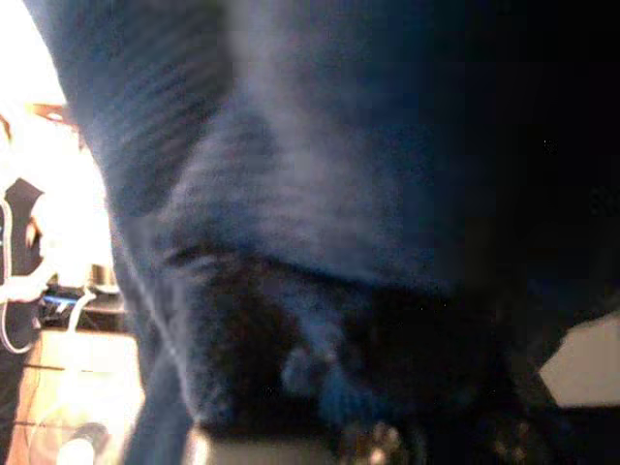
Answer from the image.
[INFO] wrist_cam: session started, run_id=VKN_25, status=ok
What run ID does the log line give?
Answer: The run ID is VKN_25.
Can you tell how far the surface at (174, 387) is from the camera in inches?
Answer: The estimated depth of the surface at (174, 387) from the camera is 3.0 in.
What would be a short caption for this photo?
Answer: Dark blue fabric filling the view
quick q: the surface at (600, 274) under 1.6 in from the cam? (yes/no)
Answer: no
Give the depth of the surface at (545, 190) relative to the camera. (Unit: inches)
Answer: Along the camera's viewing axis, the surface at (545, 190) is 2.9 in out.
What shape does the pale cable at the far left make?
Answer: A curved loop
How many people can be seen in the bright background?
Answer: One person is partly visible.
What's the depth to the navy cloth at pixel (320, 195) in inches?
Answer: The distance between the camera and the navy cloth at pixel (320, 195) comes out to 2.8 in.
